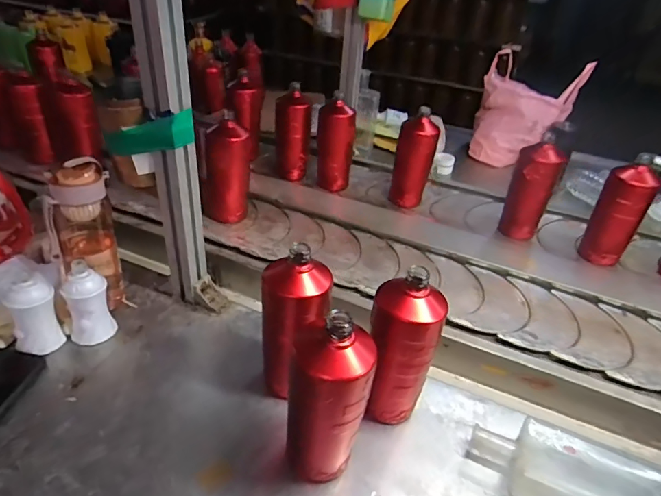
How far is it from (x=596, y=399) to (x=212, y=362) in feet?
1.757

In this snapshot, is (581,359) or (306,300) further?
(581,359)

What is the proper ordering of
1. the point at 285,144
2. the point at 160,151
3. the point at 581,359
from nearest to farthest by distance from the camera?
1. the point at 160,151
2. the point at 581,359
3. the point at 285,144

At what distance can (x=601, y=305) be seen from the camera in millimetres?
779

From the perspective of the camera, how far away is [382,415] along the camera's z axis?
56.6 cm

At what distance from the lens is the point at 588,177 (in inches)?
44.24

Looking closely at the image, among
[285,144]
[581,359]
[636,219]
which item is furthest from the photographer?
[285,144]

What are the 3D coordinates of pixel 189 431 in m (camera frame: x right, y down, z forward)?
(-0.168, 0.220, 0.538)

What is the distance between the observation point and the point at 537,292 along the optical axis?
2.624ft

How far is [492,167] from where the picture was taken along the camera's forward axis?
1.249 metres

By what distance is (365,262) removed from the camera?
32.60 inches

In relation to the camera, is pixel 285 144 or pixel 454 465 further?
pixel 285 144

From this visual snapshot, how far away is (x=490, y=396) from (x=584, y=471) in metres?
0.183

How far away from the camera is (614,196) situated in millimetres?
822

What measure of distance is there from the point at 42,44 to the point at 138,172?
931mm

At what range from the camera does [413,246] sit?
87.4 centimetres

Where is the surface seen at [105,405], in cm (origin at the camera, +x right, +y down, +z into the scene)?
(-27.7, 19.5, 55.7)

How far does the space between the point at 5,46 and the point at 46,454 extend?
1729mm

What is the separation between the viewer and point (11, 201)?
2.321 feet

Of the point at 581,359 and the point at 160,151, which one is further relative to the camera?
the point at 581,359

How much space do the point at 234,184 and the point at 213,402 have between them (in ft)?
1.440

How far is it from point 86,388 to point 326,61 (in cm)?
181.3

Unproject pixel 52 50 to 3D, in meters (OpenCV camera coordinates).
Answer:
(-0.772, -0.549, 1.251)
